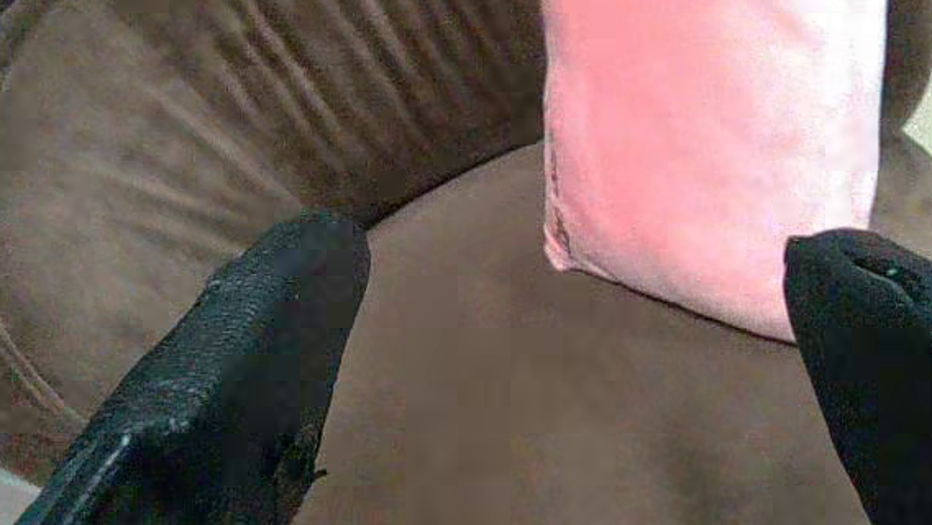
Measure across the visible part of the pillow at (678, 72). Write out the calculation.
True size ≈ 20.8 cm
Edge pixels: (547, 72), (881, 72)
Apparent size = 881 - 547 = 334 px
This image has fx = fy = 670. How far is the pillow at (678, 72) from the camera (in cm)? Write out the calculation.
Depth = focal length · true size / apparent size = 670 · 20.8 / 334 = 41.7 cm
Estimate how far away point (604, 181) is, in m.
0.462
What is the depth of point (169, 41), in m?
0.572
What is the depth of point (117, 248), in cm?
52.4
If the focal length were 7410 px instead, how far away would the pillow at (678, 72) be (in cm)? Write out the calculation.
Depth = focal length · true size / apparent size = 7410 · 20.8 / 334 = 461.5 cm
